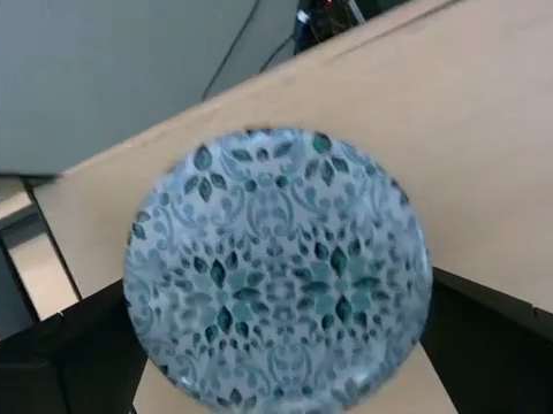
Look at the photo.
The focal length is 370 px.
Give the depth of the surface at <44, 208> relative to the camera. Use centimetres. Approx. 24.4 centimetres.
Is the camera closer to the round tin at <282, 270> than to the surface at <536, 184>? Yep.
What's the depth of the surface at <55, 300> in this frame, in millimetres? Approx. 251 millimetres.
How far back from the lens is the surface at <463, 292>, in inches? Approx. 3.4 inches.
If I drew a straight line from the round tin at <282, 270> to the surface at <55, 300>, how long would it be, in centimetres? Approx. 24.1 centimetres.
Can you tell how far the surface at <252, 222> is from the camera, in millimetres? Approx. 76 millimetres.
